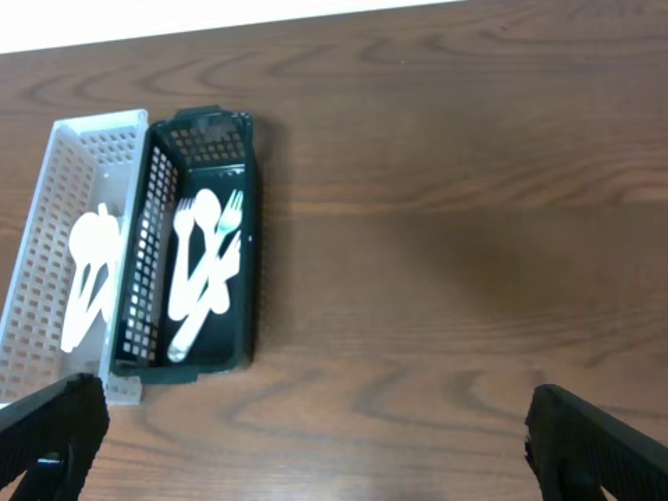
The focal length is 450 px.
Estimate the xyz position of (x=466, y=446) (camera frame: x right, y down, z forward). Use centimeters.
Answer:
(12.4, 18.2, 42.6)

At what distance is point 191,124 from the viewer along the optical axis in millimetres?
517

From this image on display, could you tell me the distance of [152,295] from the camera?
0.487 meters

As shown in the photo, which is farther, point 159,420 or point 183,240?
point 183,240

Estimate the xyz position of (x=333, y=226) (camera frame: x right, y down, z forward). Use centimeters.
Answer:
(-0.1, -2.9, 53.5)

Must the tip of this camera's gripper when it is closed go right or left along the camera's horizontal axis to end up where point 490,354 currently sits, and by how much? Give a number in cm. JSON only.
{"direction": "right", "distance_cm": 16.0}

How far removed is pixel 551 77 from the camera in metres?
0.588

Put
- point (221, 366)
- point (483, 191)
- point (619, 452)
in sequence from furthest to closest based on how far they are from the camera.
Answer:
1. point (483, 191)
2. point (221, 366)
3. point (619, 452)

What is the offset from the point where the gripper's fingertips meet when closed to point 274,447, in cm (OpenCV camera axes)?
(-5.4, 16.0, 34.8)

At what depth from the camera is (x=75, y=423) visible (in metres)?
0.083

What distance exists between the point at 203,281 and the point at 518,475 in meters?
0.368

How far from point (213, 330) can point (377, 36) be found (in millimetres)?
470

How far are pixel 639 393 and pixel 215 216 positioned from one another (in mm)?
475

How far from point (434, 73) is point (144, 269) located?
17.64 inches

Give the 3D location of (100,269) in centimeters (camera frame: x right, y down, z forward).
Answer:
(-28.1, 2.3, 52.9)

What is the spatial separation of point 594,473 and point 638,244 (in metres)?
0.498

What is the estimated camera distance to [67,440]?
8.1 centimetres

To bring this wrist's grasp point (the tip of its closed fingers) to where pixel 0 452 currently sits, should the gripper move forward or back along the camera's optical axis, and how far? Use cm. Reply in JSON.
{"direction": "back", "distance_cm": 3.1}

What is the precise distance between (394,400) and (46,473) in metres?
0.400

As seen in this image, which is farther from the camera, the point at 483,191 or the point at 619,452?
the point at 483,191

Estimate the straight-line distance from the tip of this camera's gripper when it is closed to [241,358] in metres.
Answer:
0.321

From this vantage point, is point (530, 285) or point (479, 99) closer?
point (530, 285)

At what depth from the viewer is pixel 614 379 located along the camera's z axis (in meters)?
0.437

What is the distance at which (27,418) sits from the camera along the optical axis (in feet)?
0.227

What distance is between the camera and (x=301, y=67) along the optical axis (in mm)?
644

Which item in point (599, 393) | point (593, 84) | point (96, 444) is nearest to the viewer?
point (96, 444)

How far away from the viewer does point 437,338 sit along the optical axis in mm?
469
